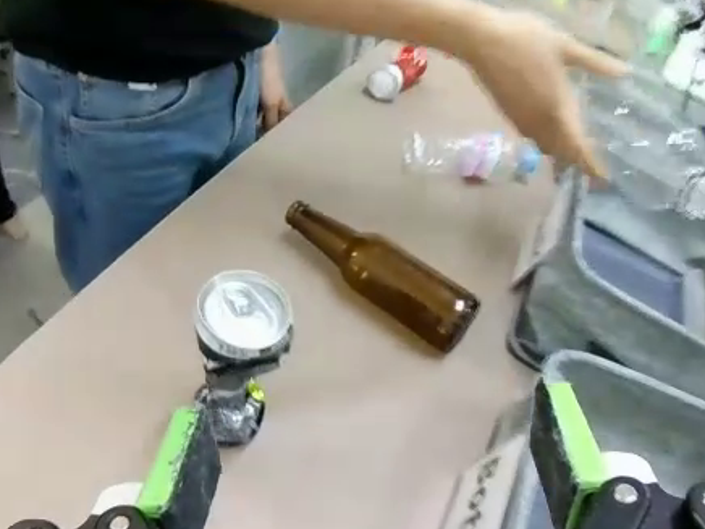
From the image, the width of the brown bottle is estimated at 5.0 centimeters.
